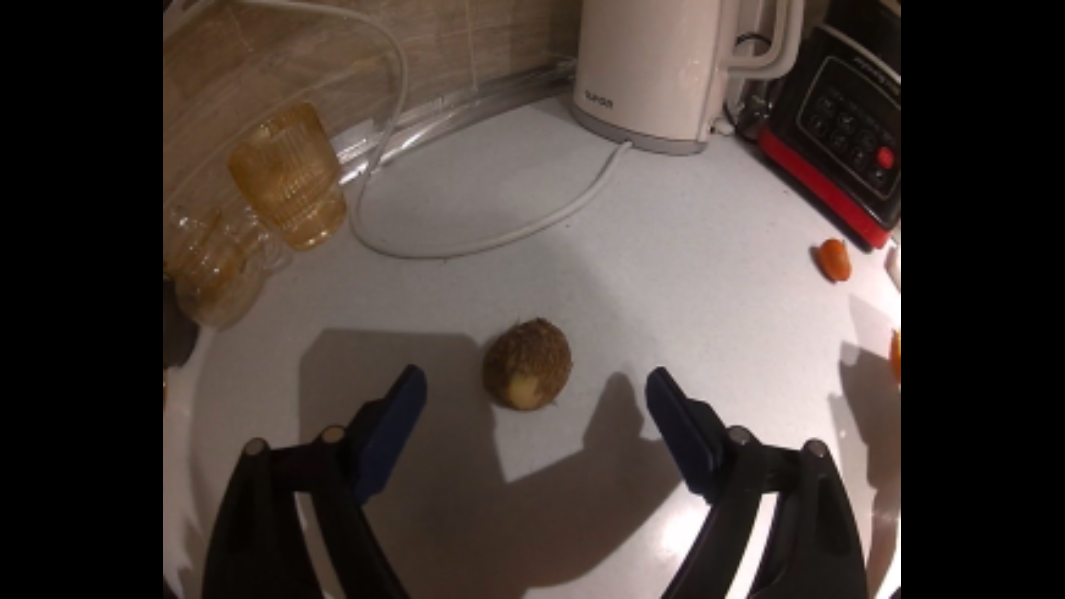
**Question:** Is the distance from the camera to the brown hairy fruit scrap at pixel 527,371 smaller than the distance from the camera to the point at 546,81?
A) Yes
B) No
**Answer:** A) Yes

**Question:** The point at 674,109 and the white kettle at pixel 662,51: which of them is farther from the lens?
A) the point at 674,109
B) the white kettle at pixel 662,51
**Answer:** A) the point at 674,109

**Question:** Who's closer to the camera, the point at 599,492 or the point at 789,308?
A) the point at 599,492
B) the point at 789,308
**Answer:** A) the point at 599,492

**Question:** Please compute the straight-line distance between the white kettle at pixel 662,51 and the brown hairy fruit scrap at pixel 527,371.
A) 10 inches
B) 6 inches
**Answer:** A) 10 inches

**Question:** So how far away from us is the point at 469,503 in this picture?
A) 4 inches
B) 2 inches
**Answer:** A) 4 inches

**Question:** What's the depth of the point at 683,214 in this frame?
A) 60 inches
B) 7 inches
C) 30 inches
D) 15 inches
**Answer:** B) 7 inches

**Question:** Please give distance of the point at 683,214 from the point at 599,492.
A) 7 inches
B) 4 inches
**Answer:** A) 7 inches

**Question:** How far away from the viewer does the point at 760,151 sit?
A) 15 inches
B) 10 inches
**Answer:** B) 10 inches

